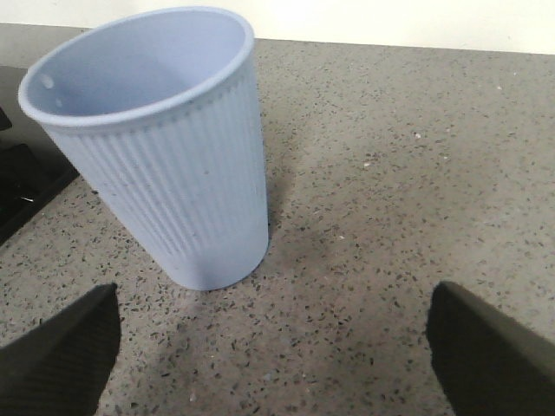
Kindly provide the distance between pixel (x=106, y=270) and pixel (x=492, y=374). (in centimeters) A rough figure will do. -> 19 centimetres
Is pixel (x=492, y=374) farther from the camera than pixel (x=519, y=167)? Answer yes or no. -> no
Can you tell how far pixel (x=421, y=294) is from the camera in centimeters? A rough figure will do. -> 19 centimetres
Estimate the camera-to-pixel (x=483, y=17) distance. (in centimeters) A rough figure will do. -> 31 centimetres
